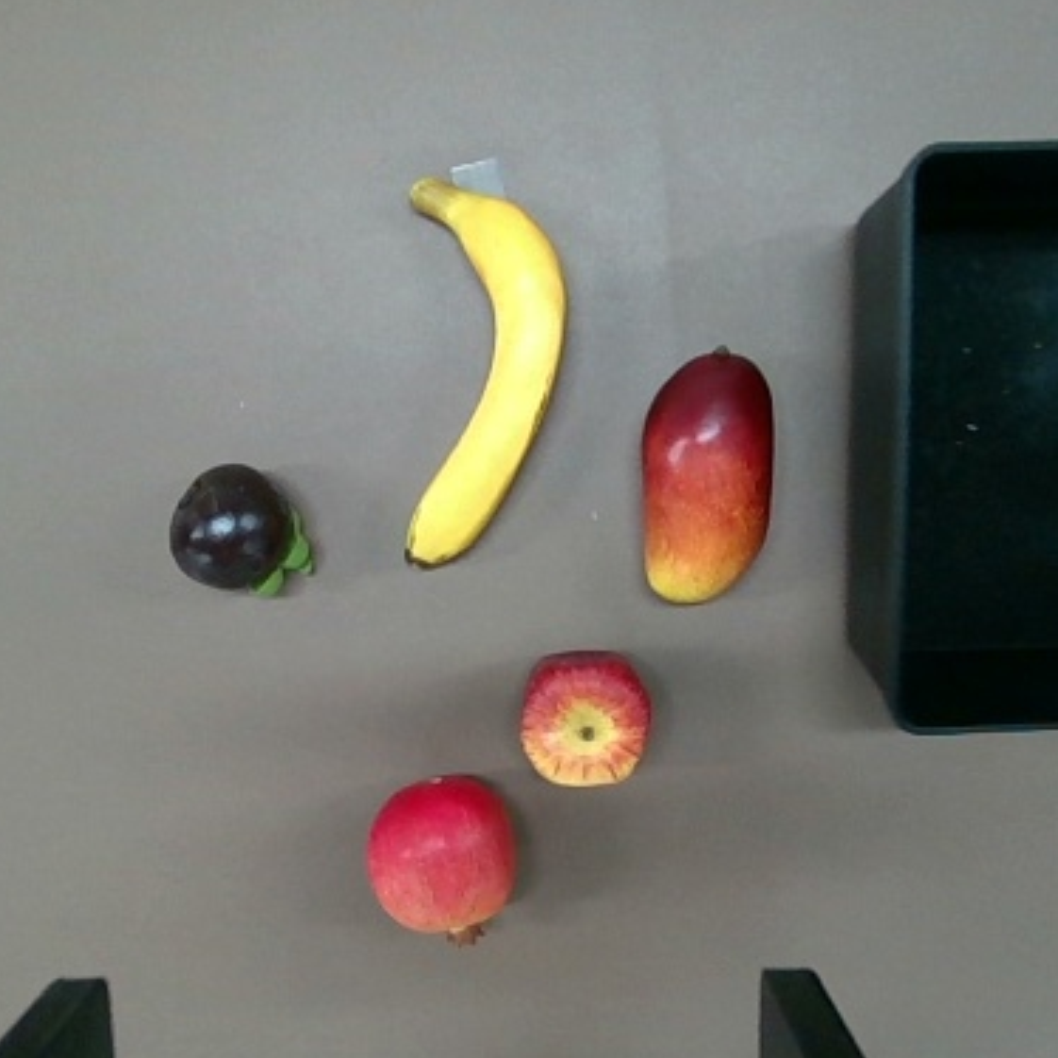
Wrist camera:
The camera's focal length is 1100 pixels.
Q: If a horizontal line sweeps down the photo from its top edge, which would it touch first, the fruit group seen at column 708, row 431 or the long yellow banana?
A: the long yellow banana
Q: Which way, left or right, should the view swing so the shot moves off the long yellow banana and onto the fruit group?
A: right
Q: Sweeping the long yellow banana away from the fruit group means moving it which way in the image, left or right?
A: left
Q: Suppose the wrist-camera picture is spun 180 degrees. Of the long yellow banana or the fruit group, which ends up closer to the image's top?
A: the fruit group
